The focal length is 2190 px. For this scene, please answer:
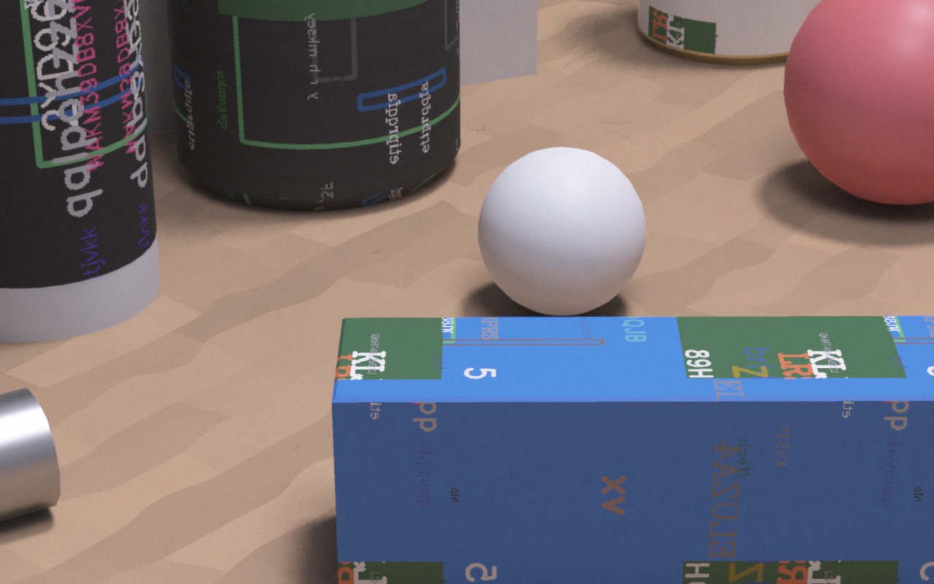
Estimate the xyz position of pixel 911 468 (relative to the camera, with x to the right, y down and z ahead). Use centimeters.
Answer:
(8.8, 3.5, 43.2)

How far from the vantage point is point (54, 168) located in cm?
53.4

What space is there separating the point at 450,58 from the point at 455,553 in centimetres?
22.1

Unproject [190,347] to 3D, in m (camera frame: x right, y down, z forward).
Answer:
(-0.069, 0.014, 0.549)

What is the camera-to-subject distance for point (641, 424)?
428mm

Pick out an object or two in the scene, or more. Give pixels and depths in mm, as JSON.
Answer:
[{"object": "ball", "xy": [562, 231], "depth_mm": 537}]

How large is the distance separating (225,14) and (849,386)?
240 millimetres

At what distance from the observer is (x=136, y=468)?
1.628 ft

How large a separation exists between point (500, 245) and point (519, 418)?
122 mm

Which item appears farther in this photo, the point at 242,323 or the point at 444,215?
the point at 444,215

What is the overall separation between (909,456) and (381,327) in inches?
4.32

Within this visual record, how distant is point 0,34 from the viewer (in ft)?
1.70

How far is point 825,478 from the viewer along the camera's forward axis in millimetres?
433

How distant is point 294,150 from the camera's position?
24.00 inches

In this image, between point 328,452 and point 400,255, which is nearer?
point 328,452

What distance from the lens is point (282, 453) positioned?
50.2cm

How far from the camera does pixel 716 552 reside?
17.35 inches

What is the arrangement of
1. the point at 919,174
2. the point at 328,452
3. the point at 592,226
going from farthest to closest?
the point at 919,174 > the point at 592,226 > the point at 328,452
